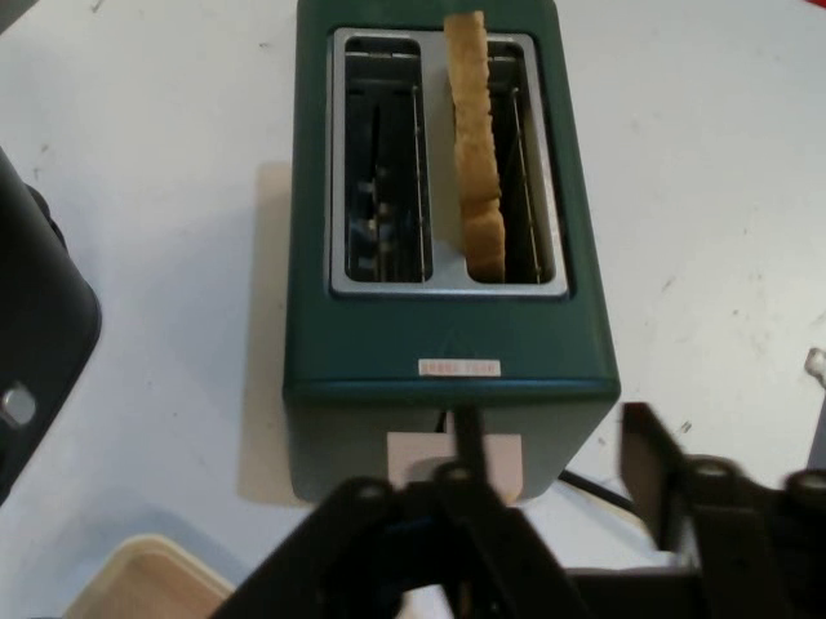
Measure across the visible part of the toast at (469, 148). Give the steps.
Actual span ≈ 1.4 cm
Edges: (454, 150), (493, 146)
Span in the image = sqrt((493 - 454)^2 + (150 - 146)^2) = 39 px
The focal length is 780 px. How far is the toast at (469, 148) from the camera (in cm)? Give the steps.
Depth = focal length * actual span / span in the image = 780 * 1.4 / 39 = 28.0 cm
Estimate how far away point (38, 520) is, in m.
0.405
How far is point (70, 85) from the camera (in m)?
0.540
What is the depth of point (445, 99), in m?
0.346
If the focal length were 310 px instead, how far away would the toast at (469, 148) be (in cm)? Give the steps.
Depth = focal length * actual span / span in the image = 310 * 1.4 / 39 = 11.1 cm
